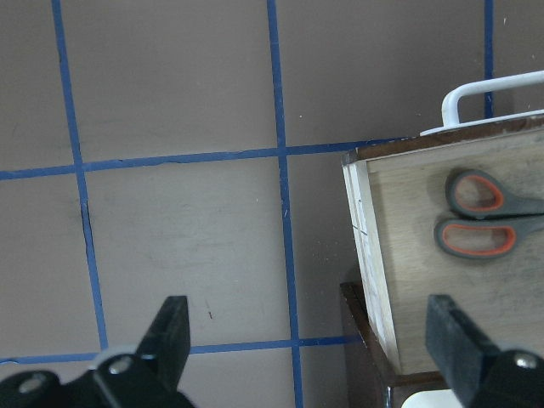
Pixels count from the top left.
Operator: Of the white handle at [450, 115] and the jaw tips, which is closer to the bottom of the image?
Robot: the jaw tips
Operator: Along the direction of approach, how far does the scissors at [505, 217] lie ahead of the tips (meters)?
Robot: 0.194 m
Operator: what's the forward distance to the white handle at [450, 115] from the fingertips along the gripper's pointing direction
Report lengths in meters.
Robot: 0.172 m
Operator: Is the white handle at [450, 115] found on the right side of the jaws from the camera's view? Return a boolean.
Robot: true
